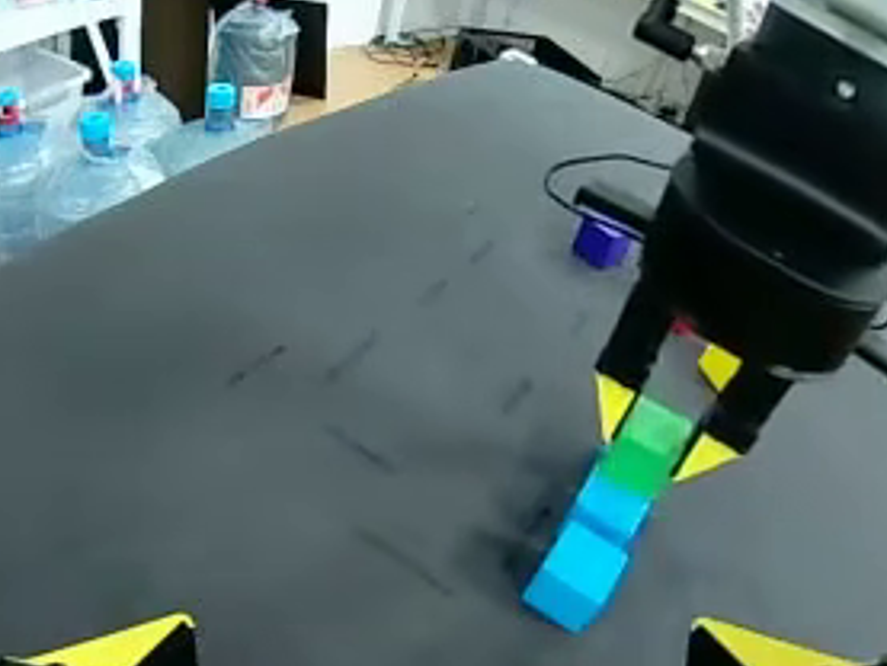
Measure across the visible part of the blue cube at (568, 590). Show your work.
Physical size ~ 4.1 cm
Edge pixels: (551, 620), (601, 538)
Apparent size = sqrt((601 - 551)**2 + (620 - 538)**2) = 96 px
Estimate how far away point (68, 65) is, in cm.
135.9
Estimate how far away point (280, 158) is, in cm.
50.1
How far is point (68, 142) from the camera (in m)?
1.123
